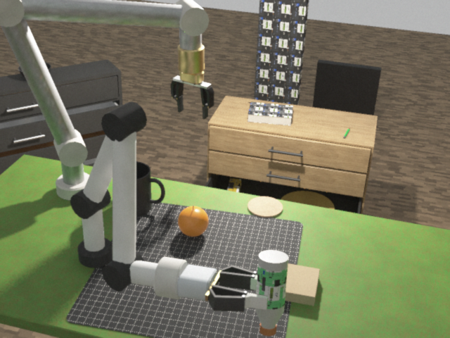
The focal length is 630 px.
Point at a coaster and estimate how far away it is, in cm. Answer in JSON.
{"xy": [265, 207], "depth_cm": 153.5}
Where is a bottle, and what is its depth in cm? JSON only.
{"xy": [271, 288], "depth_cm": 107.1}
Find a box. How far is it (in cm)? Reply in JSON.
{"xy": [301, 284], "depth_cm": 126.5}
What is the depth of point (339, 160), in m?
2.40
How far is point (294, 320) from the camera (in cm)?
121.2
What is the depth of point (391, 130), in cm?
371.5
